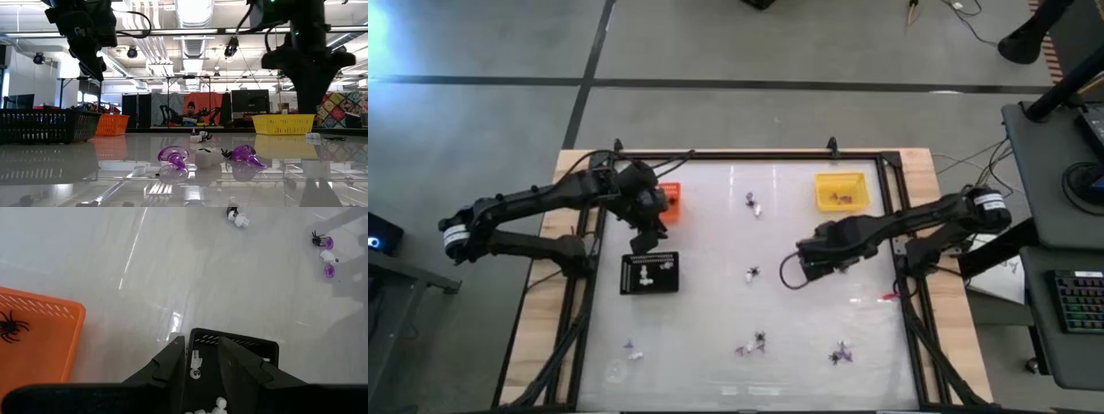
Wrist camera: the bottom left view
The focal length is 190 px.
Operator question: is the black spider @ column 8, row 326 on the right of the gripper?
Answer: nope
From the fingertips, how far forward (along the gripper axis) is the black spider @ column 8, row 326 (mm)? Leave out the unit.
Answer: 75
